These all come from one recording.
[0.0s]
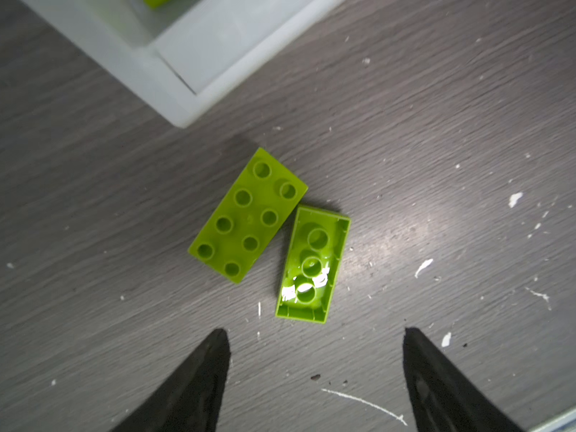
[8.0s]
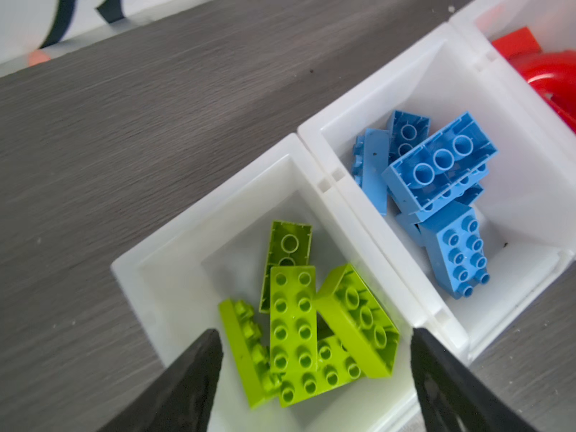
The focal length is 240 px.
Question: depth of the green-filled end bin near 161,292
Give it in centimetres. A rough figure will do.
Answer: The depth of the green-filled end bin near 161,292 is 14 cm.

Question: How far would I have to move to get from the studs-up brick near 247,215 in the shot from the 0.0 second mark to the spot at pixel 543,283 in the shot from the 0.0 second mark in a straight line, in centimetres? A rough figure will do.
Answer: The studs-up brick near 247,215 in the shot from the 0.0 second mark and the spot at pixel 543,283 in the shot from the 0.0 second mark sit about 22 cm from each other.

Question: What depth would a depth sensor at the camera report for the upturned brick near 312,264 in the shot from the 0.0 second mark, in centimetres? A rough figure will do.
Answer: The upturned brick near 312,264 in the shot from the 0.0 second mark lies at roughly 15 cm from the camera.

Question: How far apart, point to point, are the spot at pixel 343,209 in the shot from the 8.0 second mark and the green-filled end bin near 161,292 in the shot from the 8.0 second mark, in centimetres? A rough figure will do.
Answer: Measured in 3D, the distance from the spot at pixel 343,209 in the shot from the 8.0 second mark to the green-filled end bin near 161,292 in the shot from the 8.0 second mark is 11 cm.

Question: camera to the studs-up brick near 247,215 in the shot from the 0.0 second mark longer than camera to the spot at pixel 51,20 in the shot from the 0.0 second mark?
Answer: yep

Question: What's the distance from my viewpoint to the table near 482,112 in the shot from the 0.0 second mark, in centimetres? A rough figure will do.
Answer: The estimated depth of the table near 482,112 in the shot from the 0.0 second mark from the camera is 13 cm.

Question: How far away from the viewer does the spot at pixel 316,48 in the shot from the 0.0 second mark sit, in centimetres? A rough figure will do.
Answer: The spot at pixel 316,48 in the shot from the 0.0 second mark has a depth from the camera of 13 cm.

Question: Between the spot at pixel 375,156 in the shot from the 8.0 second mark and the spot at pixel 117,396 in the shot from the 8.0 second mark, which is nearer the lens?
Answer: Of the spot at pixel 375,156 in the shot from the 8.0 second mark and the spot at pixel 117,396 in the shot from the 8.0 second mark, the one nearer the lens is the spot at pixel 375,156 in the shot from the 8.0 second mark.

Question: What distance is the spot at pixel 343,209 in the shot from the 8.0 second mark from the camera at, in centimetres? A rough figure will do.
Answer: The z-distance from the camera to the spot at pixel 343,209 in the shot from the 8.0 second mark is 13 cm.

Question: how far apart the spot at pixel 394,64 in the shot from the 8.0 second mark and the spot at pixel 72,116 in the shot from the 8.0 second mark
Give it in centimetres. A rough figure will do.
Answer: The 3D distance between the spot at pixel 394,64 in the shot from the 8.0 second mark and the spot at pixel 72,116 in the shot from the 8.0 second mark comes to 29 cm.

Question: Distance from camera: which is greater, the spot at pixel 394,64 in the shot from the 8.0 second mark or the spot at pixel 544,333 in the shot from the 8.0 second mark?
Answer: Between the spot at pixel 394,64 in the shot from the 8.0 second mark and the spot at pixel 544,333 in the shot from the 8.0 second mark, the one lying at greater depth is the spot at pixel 544,333 in the shot from the 8.0 second mark.

